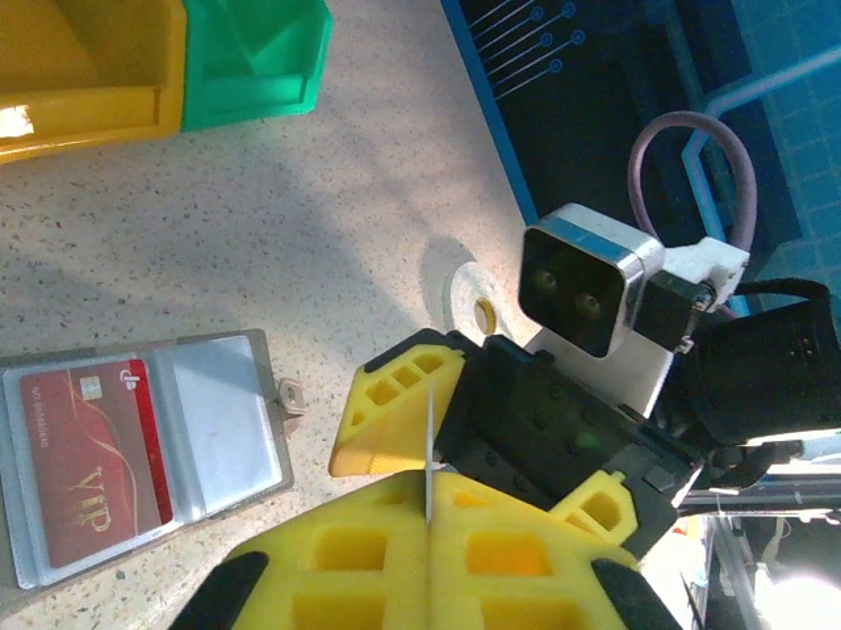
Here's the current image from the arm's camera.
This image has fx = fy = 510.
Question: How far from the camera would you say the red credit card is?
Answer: 238 mm.

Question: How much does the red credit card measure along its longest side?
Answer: 85 mm.

